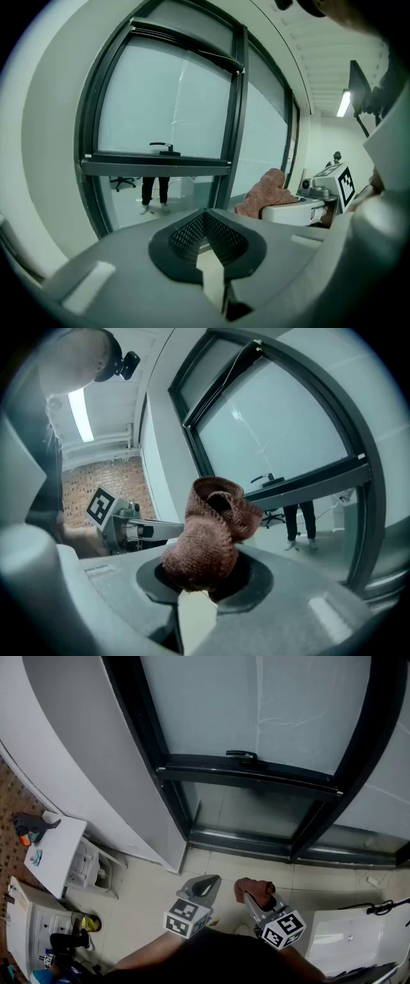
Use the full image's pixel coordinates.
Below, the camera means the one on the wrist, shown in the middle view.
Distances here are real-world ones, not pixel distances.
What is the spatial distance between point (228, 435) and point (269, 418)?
0.937 feet

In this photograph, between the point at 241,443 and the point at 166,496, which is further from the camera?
the point at 166,496

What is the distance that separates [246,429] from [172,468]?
558mm

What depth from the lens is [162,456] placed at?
655 millimetres

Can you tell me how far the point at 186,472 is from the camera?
2.411 feet

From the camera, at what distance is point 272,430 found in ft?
1.254

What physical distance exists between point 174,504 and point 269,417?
0.763 metres

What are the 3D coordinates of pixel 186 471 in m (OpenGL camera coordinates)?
(-0.147, 0.162, -0.737)

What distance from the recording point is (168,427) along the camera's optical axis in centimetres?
72.9

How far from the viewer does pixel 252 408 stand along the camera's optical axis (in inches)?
16.61

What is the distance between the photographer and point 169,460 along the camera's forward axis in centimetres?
67.9

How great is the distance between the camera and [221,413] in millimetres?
578

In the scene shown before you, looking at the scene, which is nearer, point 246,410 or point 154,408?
point 246,410

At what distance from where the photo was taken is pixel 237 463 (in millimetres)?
588

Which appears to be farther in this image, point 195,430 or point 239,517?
point 195,430

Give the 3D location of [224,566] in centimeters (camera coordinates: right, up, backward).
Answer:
(1.4, -5.7, -6.2)

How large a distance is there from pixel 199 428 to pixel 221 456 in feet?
1.267
